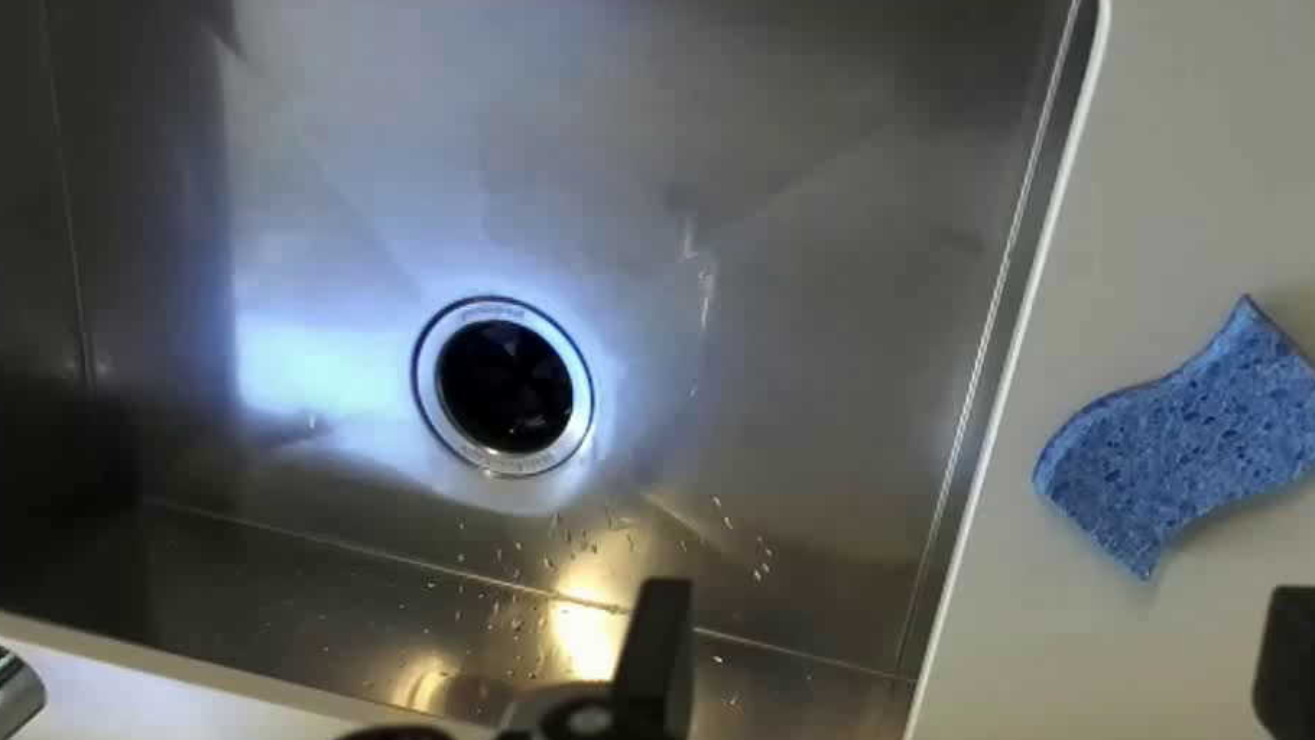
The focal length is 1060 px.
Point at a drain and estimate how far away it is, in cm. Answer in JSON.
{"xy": [500, 370], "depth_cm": 66.4}
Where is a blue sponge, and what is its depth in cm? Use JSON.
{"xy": [1201, 438], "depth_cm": 42.4}
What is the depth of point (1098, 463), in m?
0.432
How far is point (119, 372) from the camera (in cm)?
70.2
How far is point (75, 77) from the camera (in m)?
0.616
